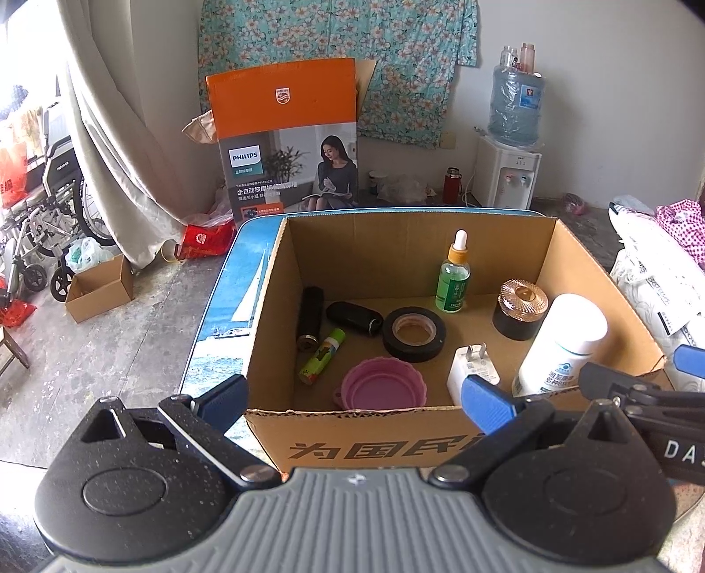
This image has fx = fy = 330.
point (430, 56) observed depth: 126.8 cm
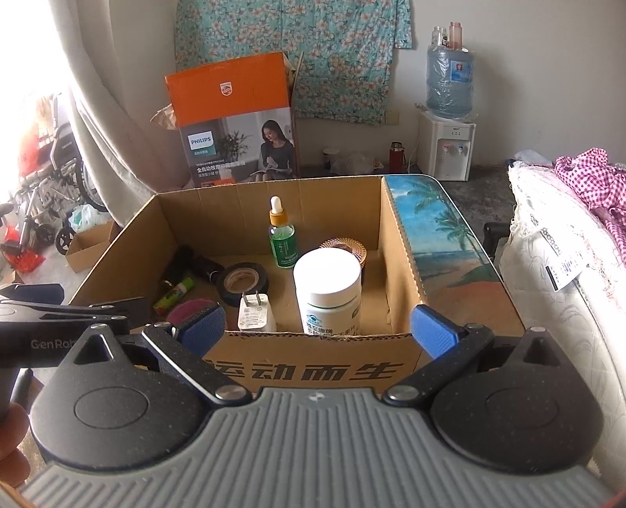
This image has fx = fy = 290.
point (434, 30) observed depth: 118.4 cm
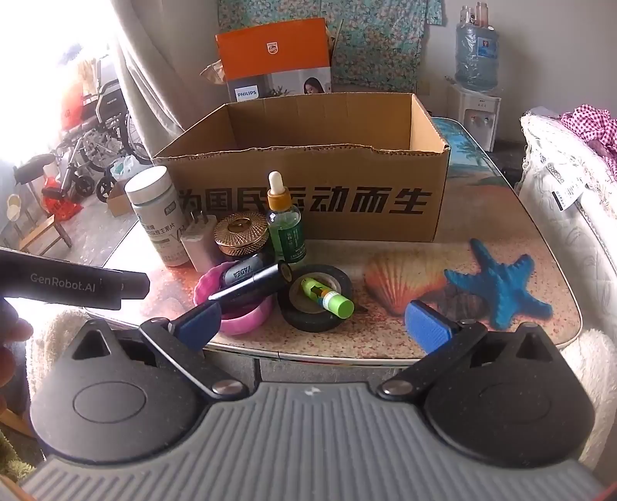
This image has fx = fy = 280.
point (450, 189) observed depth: 38.8 cm
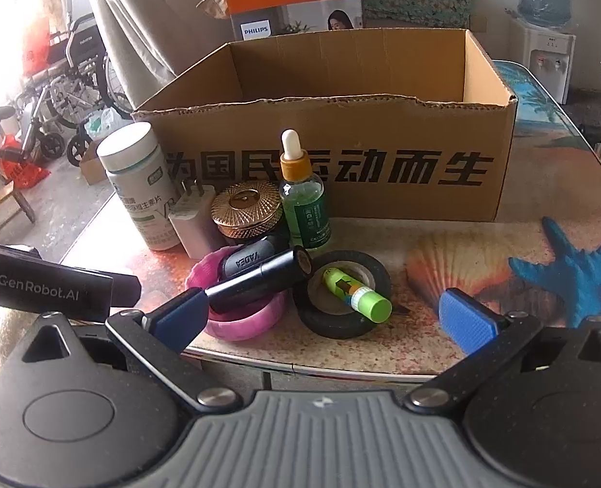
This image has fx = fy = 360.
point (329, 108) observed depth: 24.2 cm
